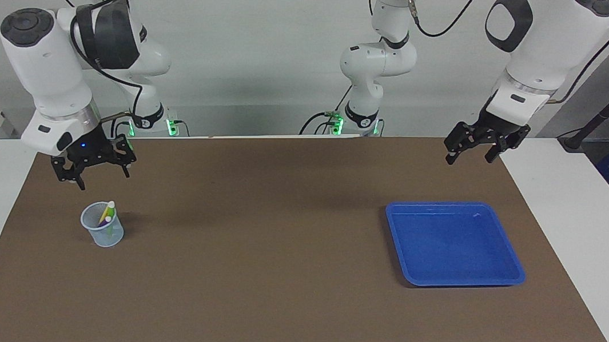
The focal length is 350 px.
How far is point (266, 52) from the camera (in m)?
1.662
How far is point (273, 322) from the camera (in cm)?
87.5
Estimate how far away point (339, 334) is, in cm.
86.1
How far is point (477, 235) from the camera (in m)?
1.028
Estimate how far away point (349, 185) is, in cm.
113.3
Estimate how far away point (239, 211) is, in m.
1.066
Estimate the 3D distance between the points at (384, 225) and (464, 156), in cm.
44.4
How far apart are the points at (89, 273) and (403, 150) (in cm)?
106.7
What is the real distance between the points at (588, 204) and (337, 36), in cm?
114.2
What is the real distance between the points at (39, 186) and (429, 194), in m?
1.231
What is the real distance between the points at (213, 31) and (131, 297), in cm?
121.2
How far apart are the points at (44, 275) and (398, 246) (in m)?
0.963
